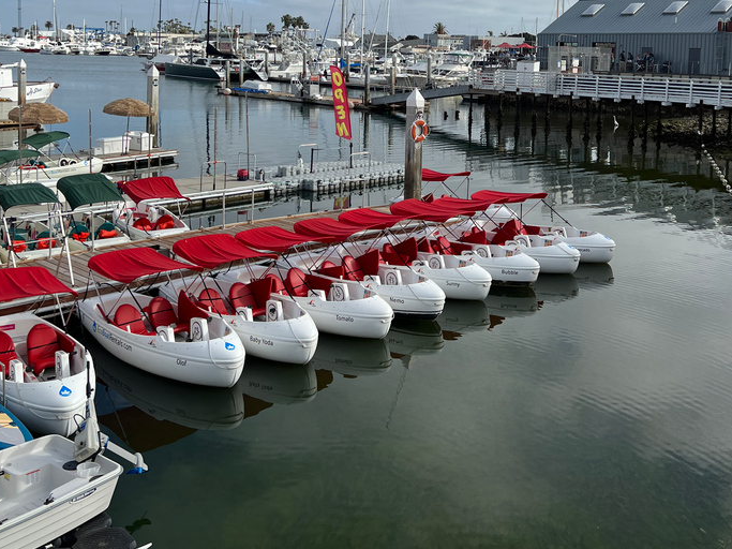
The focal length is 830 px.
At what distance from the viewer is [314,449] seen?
14.5 meters

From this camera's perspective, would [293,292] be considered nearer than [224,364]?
No

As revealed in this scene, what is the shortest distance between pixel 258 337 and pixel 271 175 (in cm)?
2073

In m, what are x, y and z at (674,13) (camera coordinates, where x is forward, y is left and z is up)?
(61.35, -22.83, 19.30)

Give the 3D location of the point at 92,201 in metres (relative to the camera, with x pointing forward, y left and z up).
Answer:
(21.56, 7.13, 1.91)

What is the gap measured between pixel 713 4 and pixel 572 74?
1307cm

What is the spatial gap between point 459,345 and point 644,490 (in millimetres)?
7040

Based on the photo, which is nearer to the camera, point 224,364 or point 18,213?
point 224,364

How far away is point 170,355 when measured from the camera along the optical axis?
16.3 m

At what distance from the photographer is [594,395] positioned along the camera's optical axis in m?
16.9

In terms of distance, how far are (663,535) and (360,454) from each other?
198 inches

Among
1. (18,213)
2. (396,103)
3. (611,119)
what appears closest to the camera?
(18,213)

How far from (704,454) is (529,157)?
37.0 m

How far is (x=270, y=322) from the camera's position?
17.5 m

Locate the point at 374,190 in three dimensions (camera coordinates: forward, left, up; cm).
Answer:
(3869, -40, 393)

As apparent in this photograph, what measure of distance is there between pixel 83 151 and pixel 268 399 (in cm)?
2897

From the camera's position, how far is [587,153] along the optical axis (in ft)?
166

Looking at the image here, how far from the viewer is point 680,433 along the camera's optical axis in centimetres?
1532

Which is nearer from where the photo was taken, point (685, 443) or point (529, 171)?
point (685, 443)

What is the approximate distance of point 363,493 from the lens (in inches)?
515

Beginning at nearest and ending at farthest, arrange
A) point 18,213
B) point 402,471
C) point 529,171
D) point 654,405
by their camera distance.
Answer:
point 402,471 → point 654,405 → point 18,213 → point 529,171

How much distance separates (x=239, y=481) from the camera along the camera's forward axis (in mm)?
13311

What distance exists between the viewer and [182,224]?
2607 centimetres
